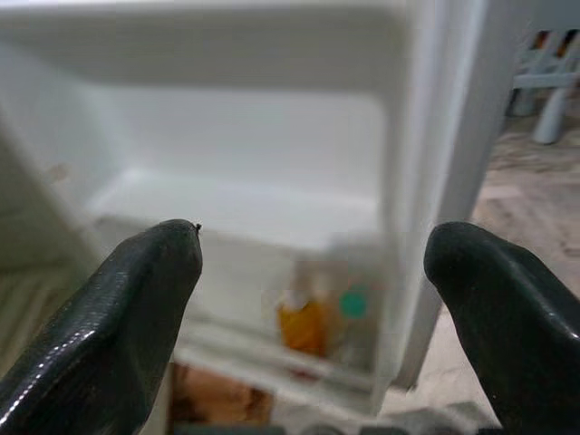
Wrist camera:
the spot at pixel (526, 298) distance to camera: 3in.
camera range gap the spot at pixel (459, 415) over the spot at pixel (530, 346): 29in.
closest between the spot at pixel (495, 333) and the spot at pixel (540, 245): The spot at pixel (495, 333).
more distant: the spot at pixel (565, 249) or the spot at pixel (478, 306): The spot at pixel (565, 249).
